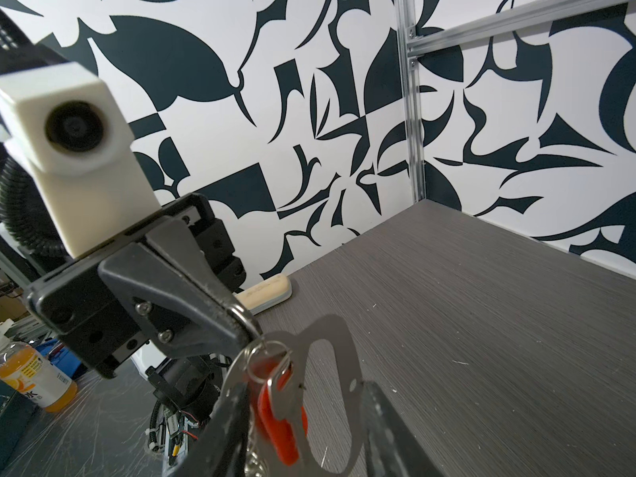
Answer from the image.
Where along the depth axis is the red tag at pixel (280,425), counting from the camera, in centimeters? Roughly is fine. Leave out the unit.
10

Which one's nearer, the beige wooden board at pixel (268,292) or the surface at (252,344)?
surface at (252,344)

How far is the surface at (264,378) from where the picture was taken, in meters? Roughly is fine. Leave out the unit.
0.11

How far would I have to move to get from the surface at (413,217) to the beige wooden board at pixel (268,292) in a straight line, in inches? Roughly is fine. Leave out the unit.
19

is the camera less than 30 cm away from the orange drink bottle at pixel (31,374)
no

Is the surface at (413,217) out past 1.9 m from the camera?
no

